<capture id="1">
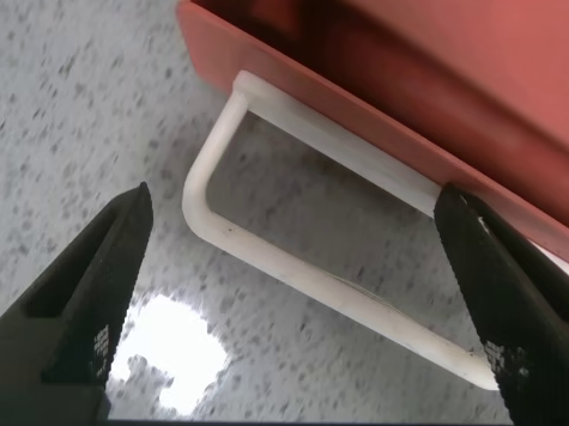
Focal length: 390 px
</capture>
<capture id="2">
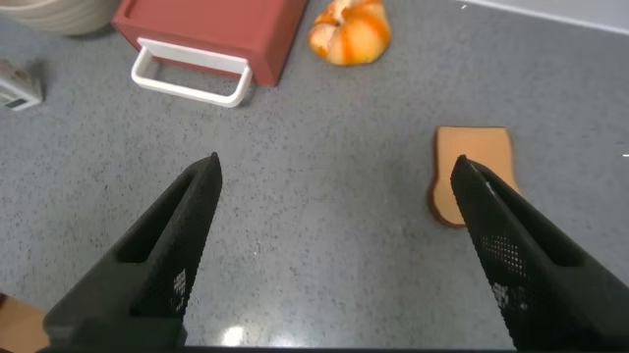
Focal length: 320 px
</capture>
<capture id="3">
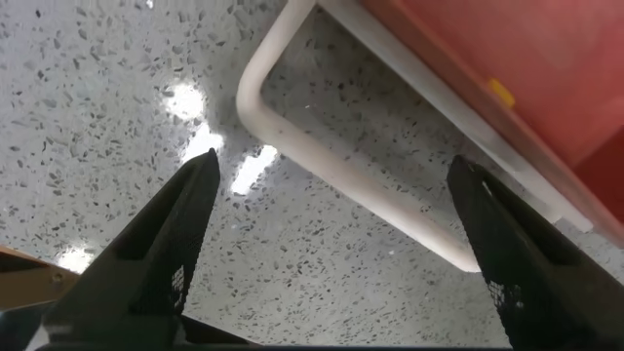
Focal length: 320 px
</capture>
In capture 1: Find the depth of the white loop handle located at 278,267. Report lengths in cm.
13.7 centimetres
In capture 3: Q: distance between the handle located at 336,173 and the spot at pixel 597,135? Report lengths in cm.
15.2 centimetres
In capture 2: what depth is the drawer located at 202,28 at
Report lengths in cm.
36.8 centimetres
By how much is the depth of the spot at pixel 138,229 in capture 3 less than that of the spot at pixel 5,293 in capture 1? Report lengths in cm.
7.3 centimetres
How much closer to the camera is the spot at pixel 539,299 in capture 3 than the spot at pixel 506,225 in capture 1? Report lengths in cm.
2.7 centimetres
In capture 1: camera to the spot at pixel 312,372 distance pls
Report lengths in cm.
18.5 centimetres
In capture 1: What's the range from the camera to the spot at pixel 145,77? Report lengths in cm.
16.4 centimetres
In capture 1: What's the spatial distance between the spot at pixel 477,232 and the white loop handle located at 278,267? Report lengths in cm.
6.3 centimetres
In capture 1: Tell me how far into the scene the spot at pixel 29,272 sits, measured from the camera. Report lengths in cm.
16.2 centimetres
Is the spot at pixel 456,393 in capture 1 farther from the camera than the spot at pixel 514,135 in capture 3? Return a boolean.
True
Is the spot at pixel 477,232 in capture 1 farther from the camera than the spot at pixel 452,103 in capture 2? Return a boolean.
False
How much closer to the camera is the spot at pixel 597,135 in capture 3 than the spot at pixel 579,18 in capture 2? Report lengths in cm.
24.2 centimetres
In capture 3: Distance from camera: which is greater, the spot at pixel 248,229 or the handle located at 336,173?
The spot at pixel 248,229
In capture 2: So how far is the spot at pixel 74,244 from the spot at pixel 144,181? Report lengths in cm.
11.4 centimetres
